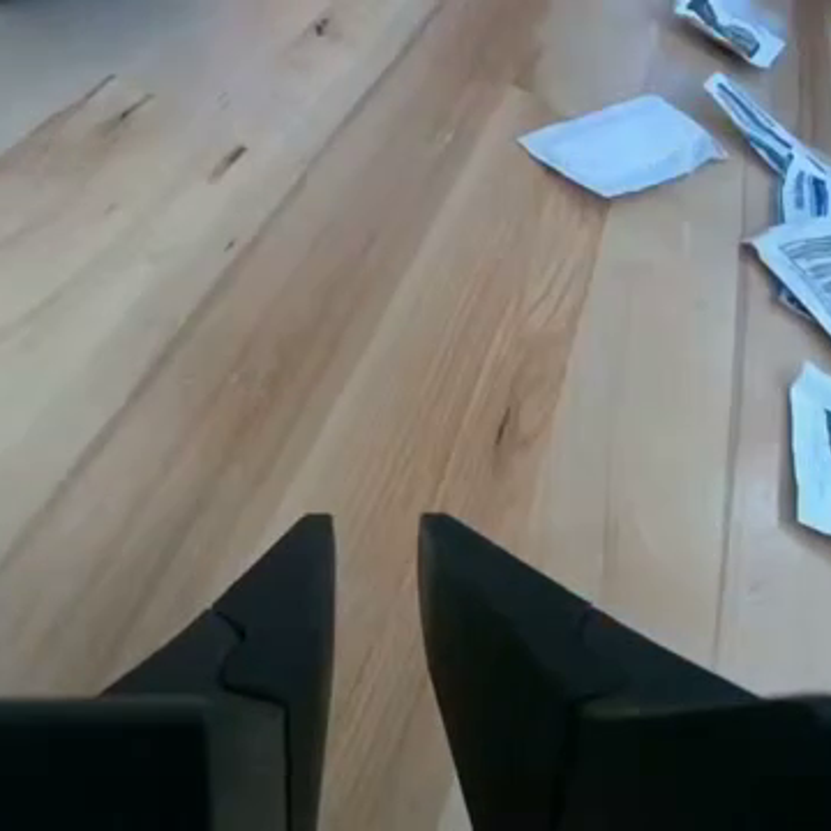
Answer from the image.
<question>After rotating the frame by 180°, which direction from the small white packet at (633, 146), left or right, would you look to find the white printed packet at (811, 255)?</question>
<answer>Left</answer>
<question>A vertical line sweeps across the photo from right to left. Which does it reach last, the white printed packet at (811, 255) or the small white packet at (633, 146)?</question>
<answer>The small white packet</answer>
